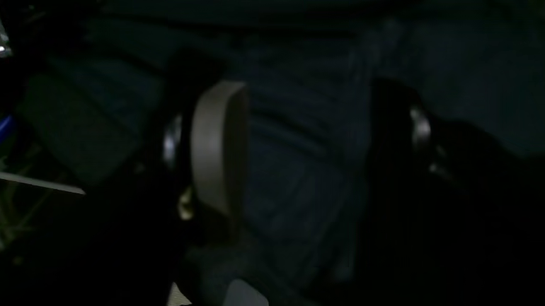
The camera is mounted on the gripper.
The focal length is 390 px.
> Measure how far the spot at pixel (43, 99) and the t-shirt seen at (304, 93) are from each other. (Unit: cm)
30 cm.
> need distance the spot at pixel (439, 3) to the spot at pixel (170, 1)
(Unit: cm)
24 cm.
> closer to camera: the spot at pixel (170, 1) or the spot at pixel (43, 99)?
The spot at pixel (170, 1).
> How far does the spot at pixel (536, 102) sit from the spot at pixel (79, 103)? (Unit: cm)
38 cm.
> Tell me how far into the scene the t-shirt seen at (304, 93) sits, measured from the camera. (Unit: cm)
27 cm.
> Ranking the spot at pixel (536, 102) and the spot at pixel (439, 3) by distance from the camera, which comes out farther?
The spot at pixel (439, 3).
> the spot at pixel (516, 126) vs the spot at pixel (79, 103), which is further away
The spot at pixel (79, 103).
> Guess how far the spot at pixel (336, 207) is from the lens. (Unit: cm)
25 cm.
